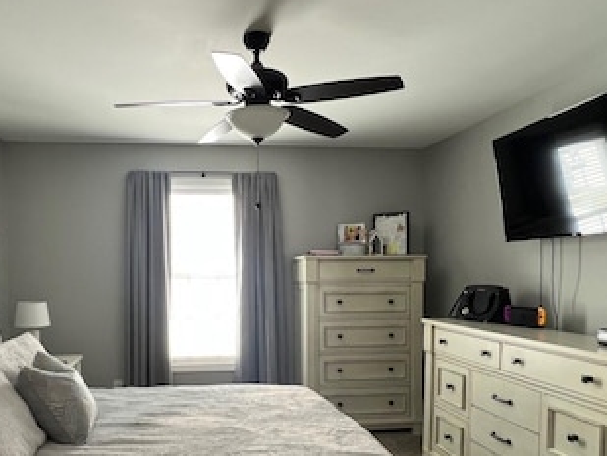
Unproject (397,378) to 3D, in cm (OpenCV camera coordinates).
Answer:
(75, 128, 422)

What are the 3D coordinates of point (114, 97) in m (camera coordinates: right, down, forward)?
(-1.20, -0.80, 3.09)

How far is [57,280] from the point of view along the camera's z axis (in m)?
3.98

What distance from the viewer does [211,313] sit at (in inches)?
171

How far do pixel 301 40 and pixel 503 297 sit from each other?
218 centimetres

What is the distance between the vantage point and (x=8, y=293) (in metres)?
3.80

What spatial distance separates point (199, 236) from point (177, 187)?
0.47 m

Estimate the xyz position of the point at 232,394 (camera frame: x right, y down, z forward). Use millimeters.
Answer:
(-418, 956, 2729)

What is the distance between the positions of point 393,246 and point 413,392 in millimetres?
1248

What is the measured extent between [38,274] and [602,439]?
393cm

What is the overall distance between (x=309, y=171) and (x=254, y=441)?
3025 millimetres

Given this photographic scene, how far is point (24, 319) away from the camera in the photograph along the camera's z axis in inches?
130

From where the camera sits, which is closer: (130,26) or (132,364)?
(130,26)

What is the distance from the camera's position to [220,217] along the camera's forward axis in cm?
444

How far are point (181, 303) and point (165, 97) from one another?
187 centimetres

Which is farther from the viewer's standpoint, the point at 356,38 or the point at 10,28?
the point at 356,38

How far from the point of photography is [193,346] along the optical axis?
427 centimetres

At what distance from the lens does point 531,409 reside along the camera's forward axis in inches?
102

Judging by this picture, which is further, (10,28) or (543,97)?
(543,97)

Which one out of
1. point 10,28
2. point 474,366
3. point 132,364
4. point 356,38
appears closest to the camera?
point 10,28

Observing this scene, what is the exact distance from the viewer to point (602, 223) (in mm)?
2742

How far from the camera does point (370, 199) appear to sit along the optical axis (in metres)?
4.86

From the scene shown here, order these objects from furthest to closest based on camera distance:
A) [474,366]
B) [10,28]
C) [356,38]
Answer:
[474,366] > [356,38] > [10,28]
